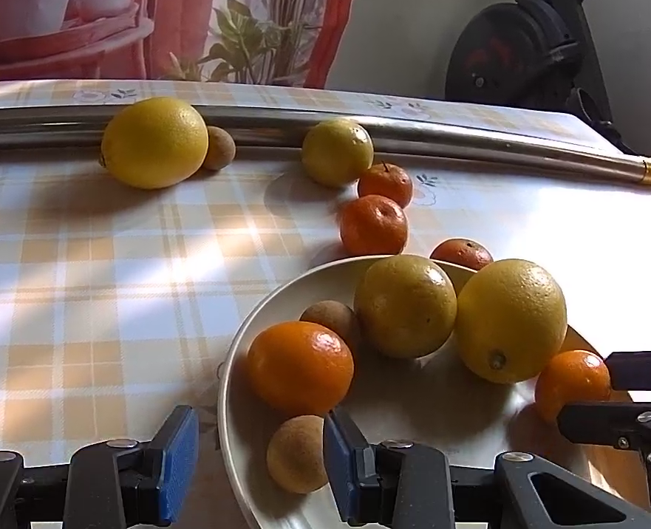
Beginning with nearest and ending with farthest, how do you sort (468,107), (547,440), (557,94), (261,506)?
1. (261,506)
2. (547,440)
3. (468,107)
4. (557,94)

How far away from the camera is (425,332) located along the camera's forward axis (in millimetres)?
230

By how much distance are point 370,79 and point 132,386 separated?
147.2cm

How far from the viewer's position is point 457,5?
4.843 ft

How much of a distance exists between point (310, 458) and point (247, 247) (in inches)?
5.76

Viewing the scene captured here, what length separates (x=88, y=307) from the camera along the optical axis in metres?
0.233

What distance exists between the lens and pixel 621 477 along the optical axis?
0.701ft

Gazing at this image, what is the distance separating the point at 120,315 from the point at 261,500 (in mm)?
111

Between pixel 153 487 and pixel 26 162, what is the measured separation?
0.940 feet

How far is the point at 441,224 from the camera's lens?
366 mm

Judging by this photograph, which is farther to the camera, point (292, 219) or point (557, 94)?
point (557, 94)

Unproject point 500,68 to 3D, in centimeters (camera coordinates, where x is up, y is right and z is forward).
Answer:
(49.8, 45.6, 130.4)

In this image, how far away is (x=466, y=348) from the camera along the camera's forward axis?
23.4 centimetres

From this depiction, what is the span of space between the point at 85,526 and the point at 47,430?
0.136 m

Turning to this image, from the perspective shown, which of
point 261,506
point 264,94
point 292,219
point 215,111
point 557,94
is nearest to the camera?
point 261,506

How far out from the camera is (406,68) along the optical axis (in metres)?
1.555

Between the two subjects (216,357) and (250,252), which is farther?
(250,252)

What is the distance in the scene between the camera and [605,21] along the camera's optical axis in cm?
124.4

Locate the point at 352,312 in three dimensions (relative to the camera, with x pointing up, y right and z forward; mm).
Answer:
(-20, 12, 235)

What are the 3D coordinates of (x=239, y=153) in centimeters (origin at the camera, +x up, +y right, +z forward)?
(7.7, -5.9, 37.3)

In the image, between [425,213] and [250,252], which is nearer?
[250,252]

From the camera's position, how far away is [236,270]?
0.914 ft

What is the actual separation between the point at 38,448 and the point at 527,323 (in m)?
0.203
